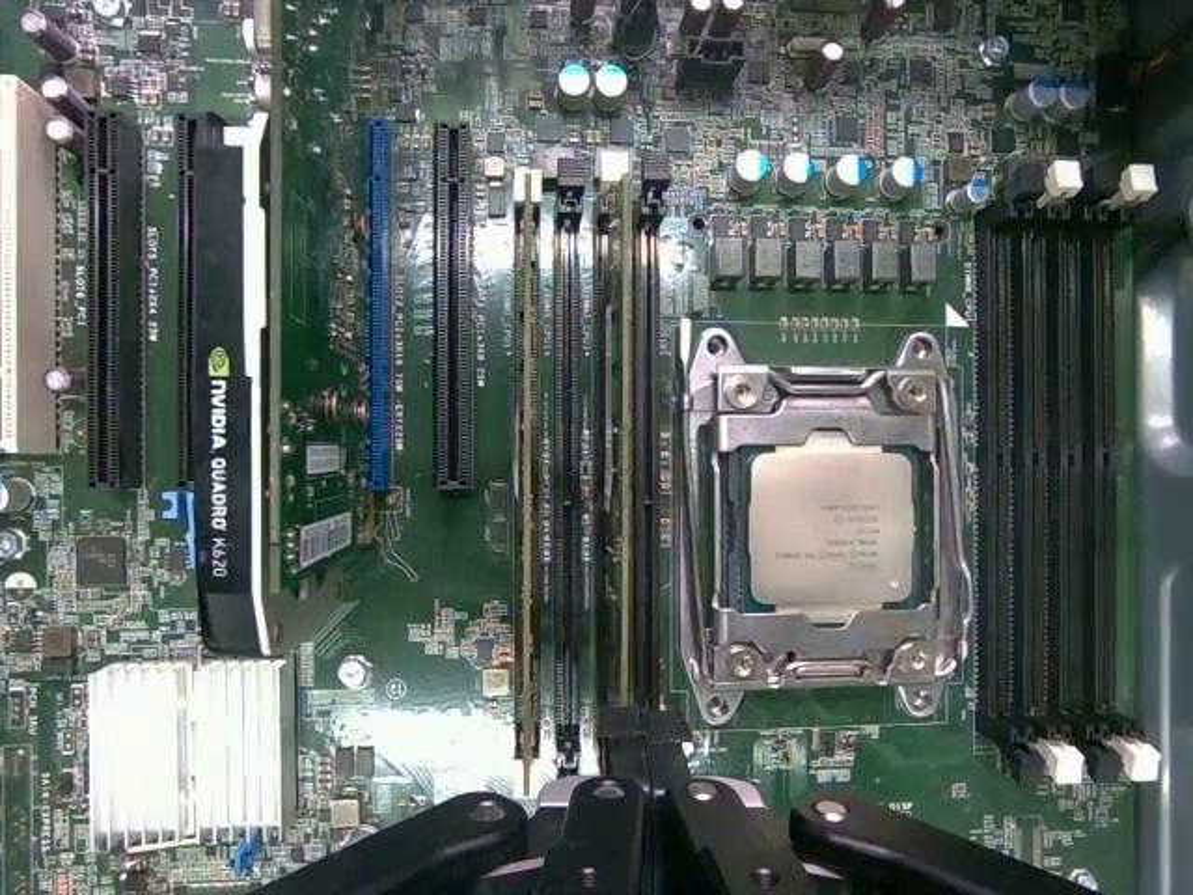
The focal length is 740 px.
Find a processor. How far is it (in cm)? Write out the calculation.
Location: (832, 526)
Edges: (831, 437), (831, 621)
Span in the image = 621 − 437 = 184 px
Physical span ≈ 4.7 cm
Depth = focal length × physical span ÷ span in the image = 740 × 4.7 ÷ 184 = 18.9 cm
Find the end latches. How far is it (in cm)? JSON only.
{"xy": [608, 168], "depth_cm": 17.2}
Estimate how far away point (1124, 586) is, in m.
0.20
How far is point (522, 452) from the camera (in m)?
0.17
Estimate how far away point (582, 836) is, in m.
0.10
